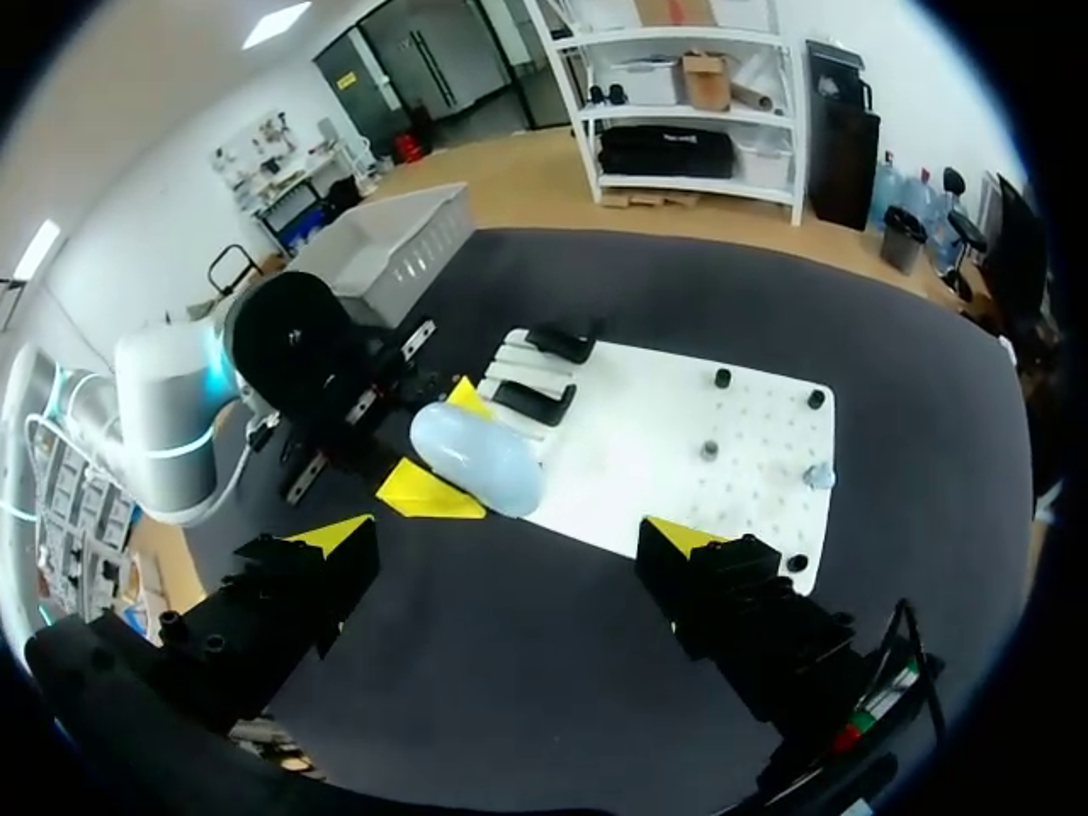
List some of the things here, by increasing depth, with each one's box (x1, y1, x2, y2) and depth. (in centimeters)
1. white pegboard: [479, 330, 835, 595]; 21.7 cm
2. black plastic handle: [493, 381, 576, 427]; 26.9 cm
3. black plastic handle: [525, 326, 597, 364]; 29.2 cm
4. white plastic crate: [291, 184, 474, 326]; 58.8 cm
5. white storage box: [729, 128, 794, 190]; 113.4 cm
6. white metal shelf: [598, 173, 792, 204]; 135.4 cm
7. black bag: [598, 126, 734, 178]; 146.5 cm

